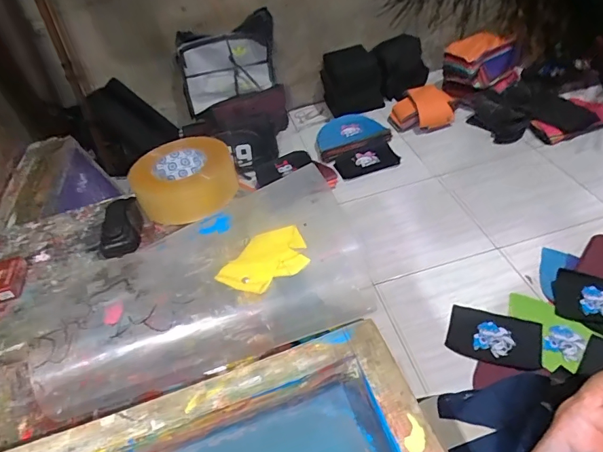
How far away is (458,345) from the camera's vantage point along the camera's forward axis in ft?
3.481

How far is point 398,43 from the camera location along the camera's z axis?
5.811 ft

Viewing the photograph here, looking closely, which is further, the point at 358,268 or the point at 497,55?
the point at 497,55

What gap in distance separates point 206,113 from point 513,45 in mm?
1222

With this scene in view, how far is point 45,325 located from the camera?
498 mm

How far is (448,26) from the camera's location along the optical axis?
1853 millimetres

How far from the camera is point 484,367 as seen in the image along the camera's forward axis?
39.86 inches

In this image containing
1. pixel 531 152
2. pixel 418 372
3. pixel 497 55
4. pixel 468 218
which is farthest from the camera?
pixel 497 55

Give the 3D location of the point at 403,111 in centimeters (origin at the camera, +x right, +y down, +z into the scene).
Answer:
(40.0, -45.2, 167.4)

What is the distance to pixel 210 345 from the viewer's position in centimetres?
44.2

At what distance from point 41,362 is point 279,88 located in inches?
58.98

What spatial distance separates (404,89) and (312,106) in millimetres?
389

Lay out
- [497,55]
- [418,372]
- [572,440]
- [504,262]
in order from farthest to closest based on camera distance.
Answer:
[497,55] → [504,262] → [418,372] → [572,440]

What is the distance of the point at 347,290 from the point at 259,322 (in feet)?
2.466

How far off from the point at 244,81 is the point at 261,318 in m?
1.387

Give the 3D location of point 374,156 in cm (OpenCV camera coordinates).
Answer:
(27.1, -26.0, 157.7)

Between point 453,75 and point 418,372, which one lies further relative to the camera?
point 453,75

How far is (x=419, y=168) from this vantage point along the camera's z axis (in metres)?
1.520

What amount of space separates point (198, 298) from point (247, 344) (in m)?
0.093

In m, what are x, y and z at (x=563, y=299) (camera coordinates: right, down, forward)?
(0.668, 0.188, 1.087)

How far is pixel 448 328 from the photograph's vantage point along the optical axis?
1094mm

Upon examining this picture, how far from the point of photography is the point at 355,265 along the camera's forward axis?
1.247 meters

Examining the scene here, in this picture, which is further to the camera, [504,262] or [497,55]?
[497,55]
